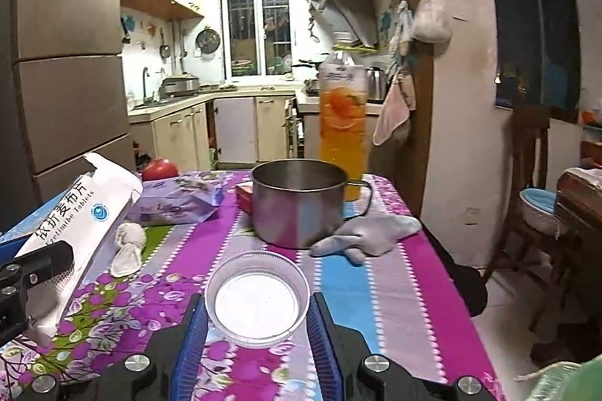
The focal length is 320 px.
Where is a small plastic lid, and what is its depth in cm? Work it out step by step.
Pixel: (257, 305)
Edges: (243, 346), (270, 252)
Size in pixels = sqrt((270 - 243)**2 + (346 - 252)**2) = 98 px
Real size ~ 4.1 cm
Depth = focal length * real size / size in pixels = 320 * 4.1 / 98 = 13.4 cm
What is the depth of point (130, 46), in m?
2.31
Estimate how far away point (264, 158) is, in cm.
320.8
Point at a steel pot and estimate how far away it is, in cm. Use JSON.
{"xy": [299, 206], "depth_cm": 41.0}
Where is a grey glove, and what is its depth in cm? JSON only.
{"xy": [368, 236], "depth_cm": 39.7}
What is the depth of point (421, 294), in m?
0.33
